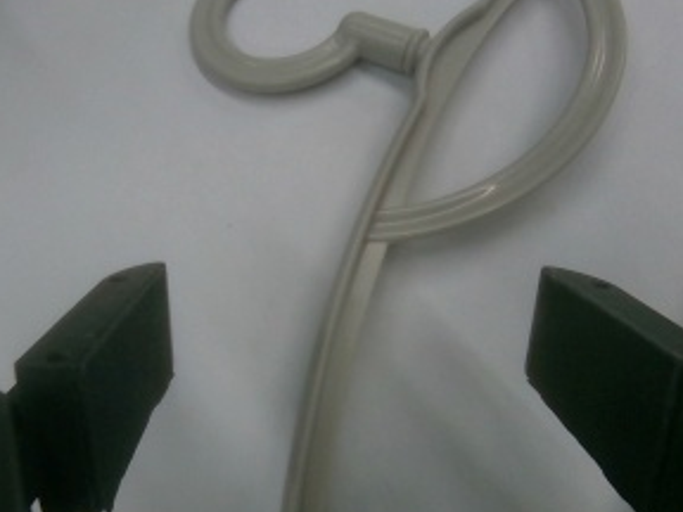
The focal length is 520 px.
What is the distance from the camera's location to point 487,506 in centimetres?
12.0

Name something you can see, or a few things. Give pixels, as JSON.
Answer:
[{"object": "grey plastic hanger", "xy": [394, 200]}]

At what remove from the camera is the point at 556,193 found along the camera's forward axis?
0.148m

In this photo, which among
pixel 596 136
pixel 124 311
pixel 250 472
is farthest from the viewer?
pixel 596 136

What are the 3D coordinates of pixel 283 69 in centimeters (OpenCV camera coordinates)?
(-1.9, -6.0, 16.5)

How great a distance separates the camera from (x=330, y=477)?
0.124 meters

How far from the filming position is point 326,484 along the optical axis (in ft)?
0.402

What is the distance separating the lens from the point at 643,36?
16.4 cm

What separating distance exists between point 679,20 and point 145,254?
177 mm

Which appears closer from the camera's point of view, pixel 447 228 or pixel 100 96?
pixel 447 228

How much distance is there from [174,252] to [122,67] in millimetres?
75

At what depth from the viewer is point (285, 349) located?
13.6 cm

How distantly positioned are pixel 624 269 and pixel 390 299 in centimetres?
6.1

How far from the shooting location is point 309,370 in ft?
0.433

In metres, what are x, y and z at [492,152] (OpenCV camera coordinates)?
(0.043, -0.030, 0.153)

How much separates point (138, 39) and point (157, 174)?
0.188 feet

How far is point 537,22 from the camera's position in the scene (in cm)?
16.9

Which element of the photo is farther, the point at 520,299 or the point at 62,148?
the point at 62,148
